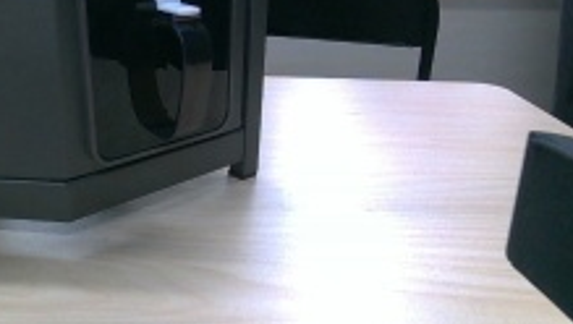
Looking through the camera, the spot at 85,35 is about 19.1 cm away.
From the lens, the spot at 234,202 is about 27.0 cm away.
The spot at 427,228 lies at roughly 26.3 cm from the camera.
